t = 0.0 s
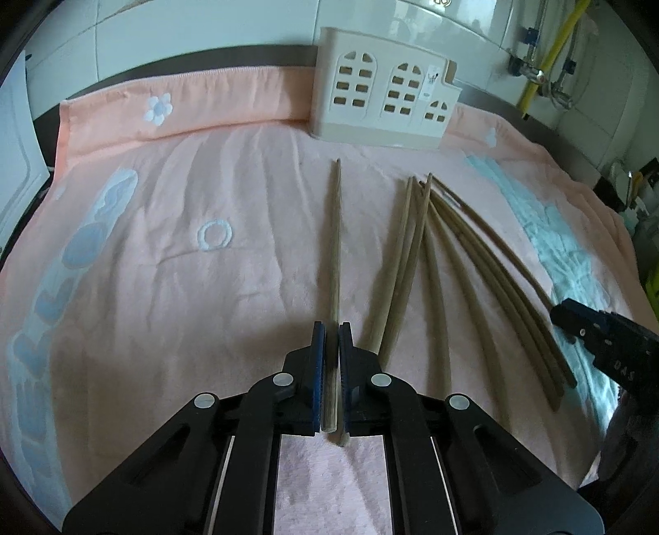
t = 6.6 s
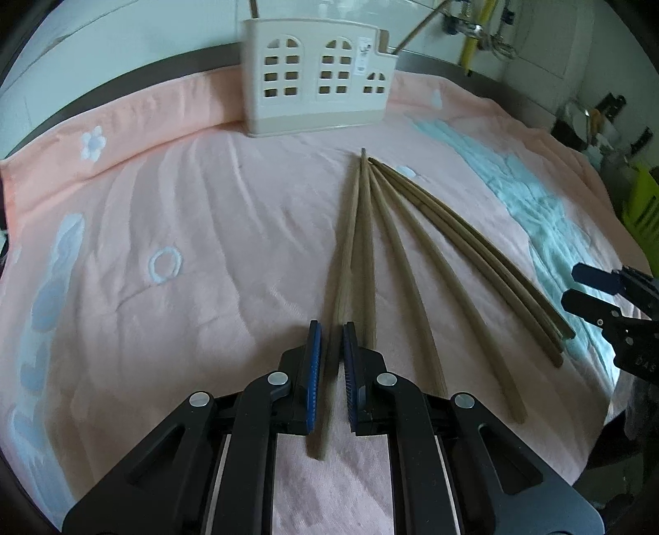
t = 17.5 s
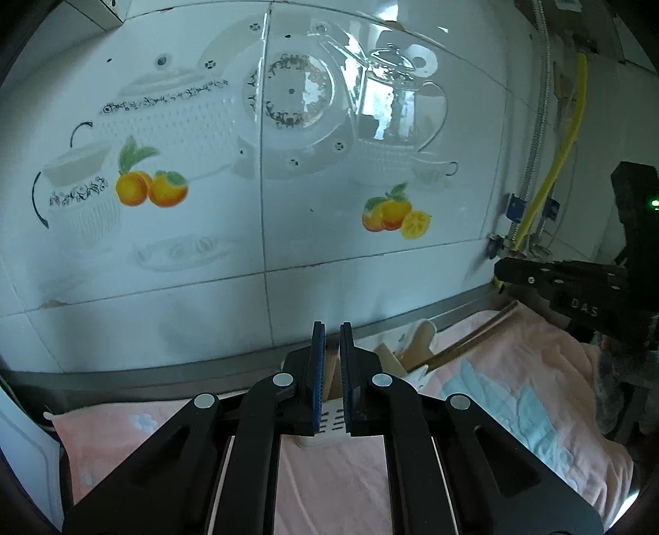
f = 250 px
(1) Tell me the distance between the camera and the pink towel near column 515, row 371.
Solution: Estimated at 0.379 m.
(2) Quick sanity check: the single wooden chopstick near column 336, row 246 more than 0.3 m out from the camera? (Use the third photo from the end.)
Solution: No
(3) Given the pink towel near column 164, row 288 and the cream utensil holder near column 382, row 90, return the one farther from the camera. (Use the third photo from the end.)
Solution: The cream utensil holder is more distant.
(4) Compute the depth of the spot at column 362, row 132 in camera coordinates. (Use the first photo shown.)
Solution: 0.278 m, roughly.
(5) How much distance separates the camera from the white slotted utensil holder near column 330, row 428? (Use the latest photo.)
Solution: It's 0.254 m away.
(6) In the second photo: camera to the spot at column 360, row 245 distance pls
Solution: Somewhere near 0.166 m.
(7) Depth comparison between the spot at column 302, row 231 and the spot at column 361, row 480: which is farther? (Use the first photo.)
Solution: the spot at column 302, row 231
